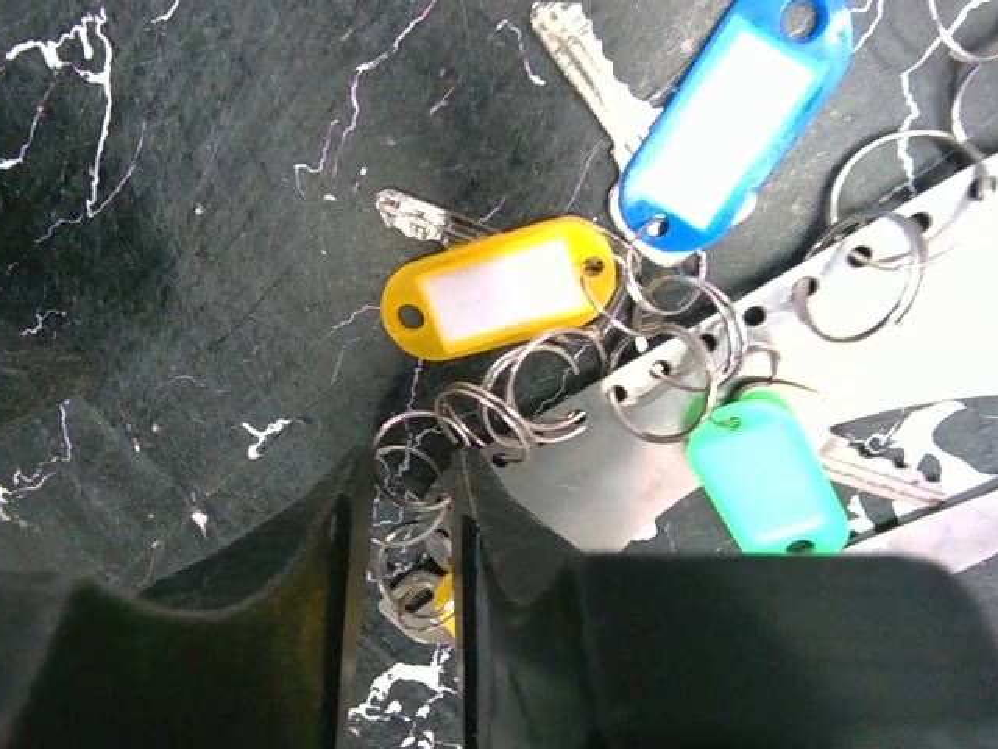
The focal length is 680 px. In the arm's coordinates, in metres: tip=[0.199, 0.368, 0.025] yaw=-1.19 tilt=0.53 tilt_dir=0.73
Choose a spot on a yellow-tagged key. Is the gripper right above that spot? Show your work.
Yellow-tagged key: at (482, 295)
Spot straight below the gripper: (417, 443)
Gap right in the picture ≈ 0.015 m
Gap up in the picture ≈ 0.037 m
Picture right, in the arm's axes = (cos(yaw), sin(yaw)) = (cos(-1.19), sin(-1.19)) = (0.372, -0.928)
Picture up, in the arm's axes = (-sin(yaw), cos(yaw)) = (0.928, 0.372)
Move = gap right · picture right + gap up · picture up = 0.015 · (0.372, -0.928) + 0.037 · (0.928, 0.372) = (0.040, 0.000) m
New position = tip + move = (0.199, 0.368) + (0.040, 0.000) = (0.239, 0.368) m
Length of the move = √(0.040² + 0.000²) = 0.040 m
Lined up (within 0.02 m)? 0.040 ≥ 0.02, so no
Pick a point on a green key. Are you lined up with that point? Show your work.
Green key: at (752, 456)
Spot straight below the gripper: (417, 443)
Gap right in the picture ≈ 0.070 m
Gap up in the picture ≈ 0.009 m
Picture right, in the arm's axes = (cos(yaw), sin(yaw)) = (cos(-1.19), sin(-1.19)) = (0.372, -0.928)
Picture up, in the arm's axes = (-sin(yaw), cos(yaw)) = (0.928, 0.372)
Move = gap right · picture right + gap up · picture up = 0.070 · (0.372, -0.928) + 0.009 · (0.928, 0.372) = (0.034, -0.062) m
New position = tip + move = (0.199, 0.368) + (0.034, -0.062) = (0.233, 0.306) m
Length of the move = √(0.034² + (-0.062)²) = 0.071 m
Lined up (within 0.02 m)? 0.071 ≥ 0.02, so no
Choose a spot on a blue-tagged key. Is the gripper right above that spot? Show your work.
Blue-tagged key: at (702, 152)
Spot straight below the gripper: (417, 443)
Gap right in the picture ≈ 0.054 m
Gap up in the picture ≈ 0.065 m
Picture right, in the arm's axes = (cos(yaw), sin(yaw)) = (cos(-1.19), sin(-1.19)) = (0.372, -0.928)
Picture up, in the arm's axes = (-sin(yaw), cos(yaw)) = (0.928, 0.372)
Move = gap right · picture right + gap up · picture up = 0.054 · (0.372, -0.928) + 0.065 · (0.928, 0.372) = (0.080, -0.026) m
New position = tip + move = (0.199, 0.368) + (0.080, -0.026) = (0.279, 0.342) m
Length of the move = √(0.080² + (-0.026)²) = 0.084 m
Lined up (within 0.02 m)? 0.084 ≥ 0.02, so no
